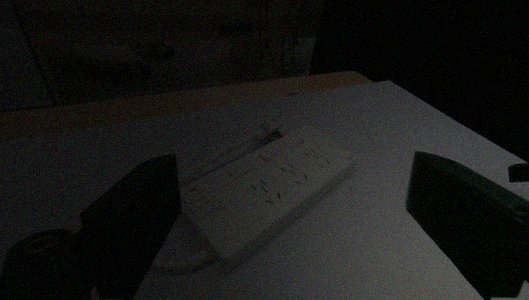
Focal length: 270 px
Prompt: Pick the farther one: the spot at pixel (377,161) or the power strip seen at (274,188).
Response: The spot at pixel (377,161) is further away.

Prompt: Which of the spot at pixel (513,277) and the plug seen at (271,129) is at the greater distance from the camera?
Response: The plug seen at (271,129) lies farther out.

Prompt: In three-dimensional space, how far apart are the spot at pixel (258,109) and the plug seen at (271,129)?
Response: I'd say 0.097 m.

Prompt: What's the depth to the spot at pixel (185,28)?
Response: Looks like 1.360 m.

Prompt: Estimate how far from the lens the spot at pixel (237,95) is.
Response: The spot at pixel (237,95) sits about 0.504 m away.

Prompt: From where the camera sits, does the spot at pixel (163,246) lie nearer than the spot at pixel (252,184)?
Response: Yes.

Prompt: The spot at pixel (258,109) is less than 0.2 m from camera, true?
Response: No.

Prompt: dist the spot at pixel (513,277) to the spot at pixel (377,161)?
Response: The distance is about 0.336 m.

